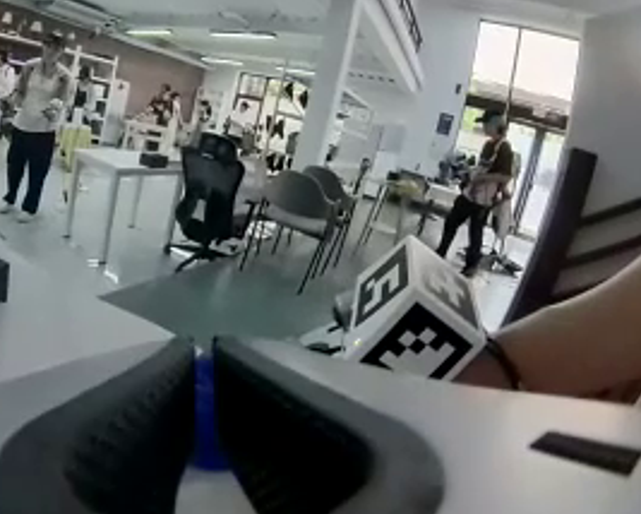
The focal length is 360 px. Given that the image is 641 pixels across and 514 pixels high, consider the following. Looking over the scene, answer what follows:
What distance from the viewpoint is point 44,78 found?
1976 mm

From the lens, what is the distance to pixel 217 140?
7.469 ft

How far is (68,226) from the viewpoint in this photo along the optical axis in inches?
93.01

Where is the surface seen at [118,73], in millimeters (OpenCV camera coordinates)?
(-2241, -2086, 3332)

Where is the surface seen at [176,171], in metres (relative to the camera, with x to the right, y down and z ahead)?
(-1.074, -0.629, 2.547)

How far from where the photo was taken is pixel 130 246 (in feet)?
8.79

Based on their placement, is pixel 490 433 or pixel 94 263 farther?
pixel 94 263

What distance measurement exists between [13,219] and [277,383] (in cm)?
323.4

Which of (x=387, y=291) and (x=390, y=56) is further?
(x=390, y=56)

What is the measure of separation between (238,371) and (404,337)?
150 millimetres

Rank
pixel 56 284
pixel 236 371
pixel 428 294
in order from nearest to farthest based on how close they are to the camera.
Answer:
pixel 236 371 < pixel 428 294 < pixel 56 284

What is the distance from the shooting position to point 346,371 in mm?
98

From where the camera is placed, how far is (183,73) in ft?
12.58

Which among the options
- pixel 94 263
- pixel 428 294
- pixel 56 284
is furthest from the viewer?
pixel 94 263

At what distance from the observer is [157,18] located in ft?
11.05

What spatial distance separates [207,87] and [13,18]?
283.6 centimetres

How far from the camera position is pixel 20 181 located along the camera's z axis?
2.29m

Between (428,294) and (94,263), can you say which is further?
(94,263)

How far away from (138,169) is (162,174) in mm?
247

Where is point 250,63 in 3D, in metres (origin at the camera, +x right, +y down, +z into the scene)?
(-0.742, -2.328, 3.943)

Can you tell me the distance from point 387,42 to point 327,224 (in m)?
2.87

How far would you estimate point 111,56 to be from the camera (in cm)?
326.8
